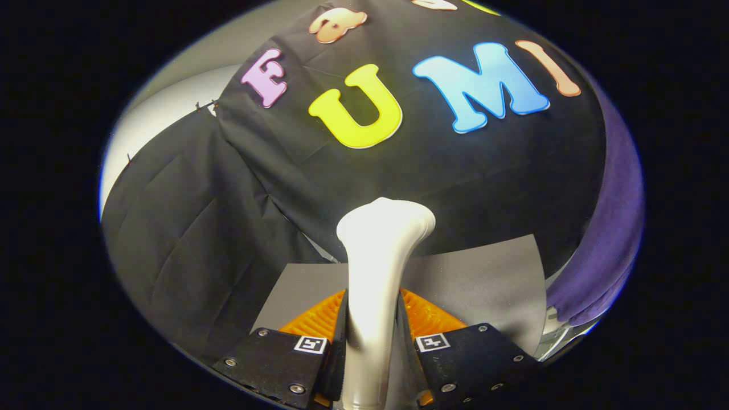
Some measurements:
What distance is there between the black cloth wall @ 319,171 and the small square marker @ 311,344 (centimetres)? 75.6 cm
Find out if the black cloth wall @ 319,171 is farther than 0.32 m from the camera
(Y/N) Y
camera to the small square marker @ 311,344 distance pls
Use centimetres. 6.1 cm
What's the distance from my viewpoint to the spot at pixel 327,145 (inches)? 26.5 in
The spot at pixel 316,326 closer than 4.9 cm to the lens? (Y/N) N
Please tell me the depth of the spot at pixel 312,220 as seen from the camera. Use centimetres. 86.9 cm
